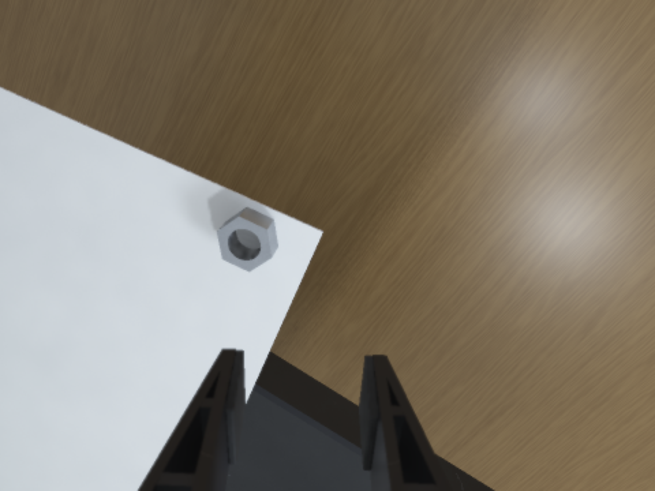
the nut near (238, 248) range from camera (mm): 212
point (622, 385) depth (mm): 1093
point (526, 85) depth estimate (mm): 904
